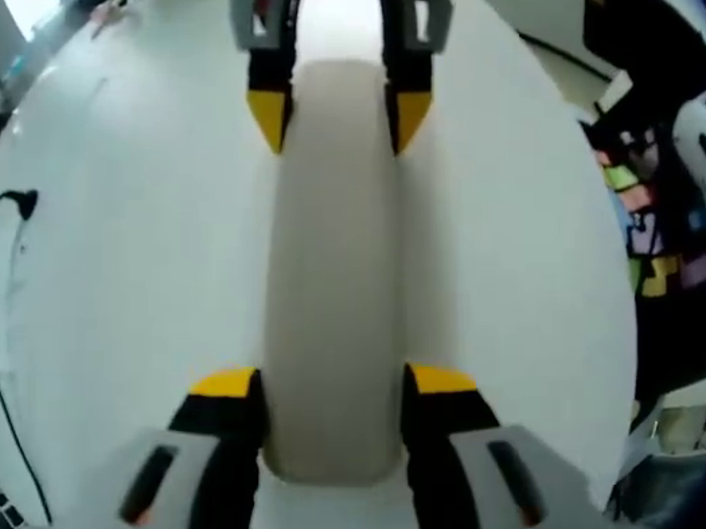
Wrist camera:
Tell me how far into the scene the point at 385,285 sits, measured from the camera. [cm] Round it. I'd estimate 11 cm.
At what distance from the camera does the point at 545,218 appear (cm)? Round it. I'd estimate 16 cm.
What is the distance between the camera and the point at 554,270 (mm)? It's about 150 mm away.
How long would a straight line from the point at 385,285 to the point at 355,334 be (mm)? My estimate is 23 mm.
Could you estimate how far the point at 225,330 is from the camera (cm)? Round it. Roughly 13 cm from the viewpoint.
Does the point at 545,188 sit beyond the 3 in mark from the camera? yes
